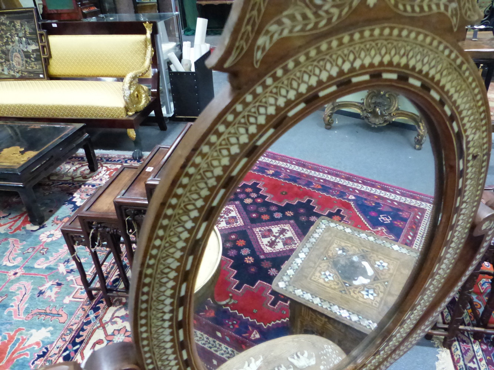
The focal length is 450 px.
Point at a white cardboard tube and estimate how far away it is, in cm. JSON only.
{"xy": [200, 31], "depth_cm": 343.9}
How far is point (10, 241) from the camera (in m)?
2.43
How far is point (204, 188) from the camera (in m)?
0.81
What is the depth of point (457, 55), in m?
0.85
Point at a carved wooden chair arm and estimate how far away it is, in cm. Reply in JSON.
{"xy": [132, 84], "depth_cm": 308.3}
